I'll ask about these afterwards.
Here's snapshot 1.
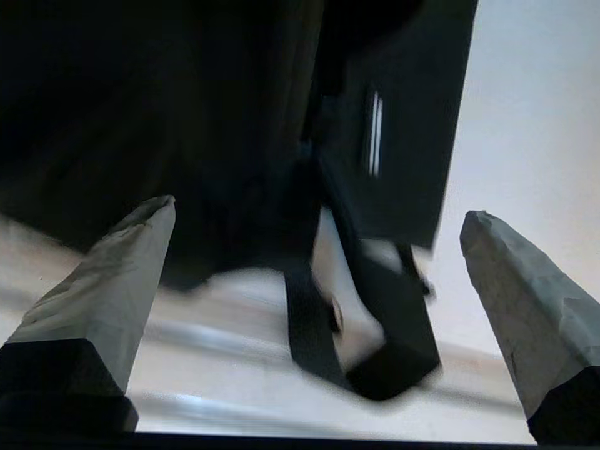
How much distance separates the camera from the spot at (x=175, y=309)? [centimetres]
Roughly 25.0 cm
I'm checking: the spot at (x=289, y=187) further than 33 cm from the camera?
No
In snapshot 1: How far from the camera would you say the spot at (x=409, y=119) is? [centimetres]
Roughly 30.0 cm
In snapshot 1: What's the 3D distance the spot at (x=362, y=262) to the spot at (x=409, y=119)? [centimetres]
Roughly 11.3 cm
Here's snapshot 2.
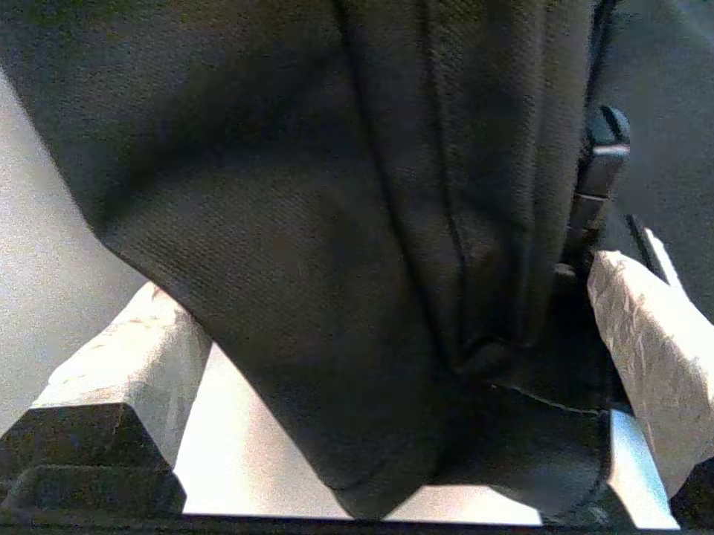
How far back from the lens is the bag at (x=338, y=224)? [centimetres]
Roughly 11.5 cm
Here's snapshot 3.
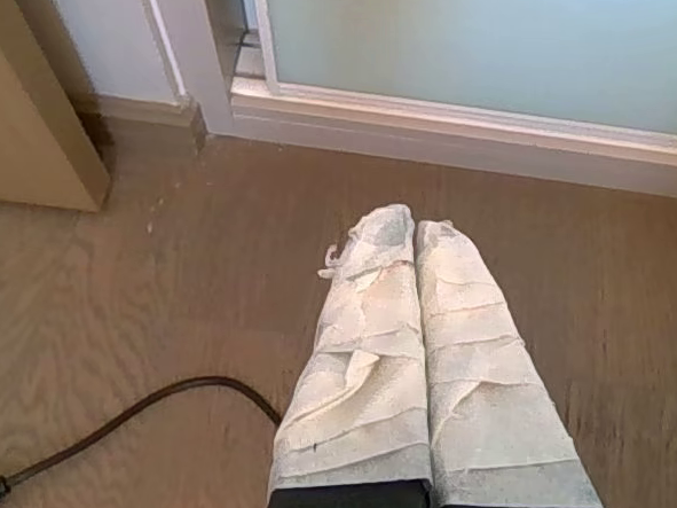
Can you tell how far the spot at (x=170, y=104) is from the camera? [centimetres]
Roughly 78.7 cm
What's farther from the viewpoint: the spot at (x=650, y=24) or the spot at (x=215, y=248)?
The spot at (x=215, y=248)
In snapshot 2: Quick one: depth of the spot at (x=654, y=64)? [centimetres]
Roughly 17.1 cm
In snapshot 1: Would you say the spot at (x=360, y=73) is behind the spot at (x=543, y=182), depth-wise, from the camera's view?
No
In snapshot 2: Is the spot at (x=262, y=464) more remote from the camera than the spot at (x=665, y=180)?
Yes
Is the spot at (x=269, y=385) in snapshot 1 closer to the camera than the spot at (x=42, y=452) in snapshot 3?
Yes
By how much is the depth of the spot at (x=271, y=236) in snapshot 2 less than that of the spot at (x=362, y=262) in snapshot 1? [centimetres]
16.3 cm
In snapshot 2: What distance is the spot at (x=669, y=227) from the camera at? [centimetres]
Roughly 15.3 cm
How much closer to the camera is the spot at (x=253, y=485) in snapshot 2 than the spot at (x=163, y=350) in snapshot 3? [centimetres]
56.1 cm
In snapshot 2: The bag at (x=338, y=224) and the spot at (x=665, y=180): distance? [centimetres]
Roughly 11.8 cm
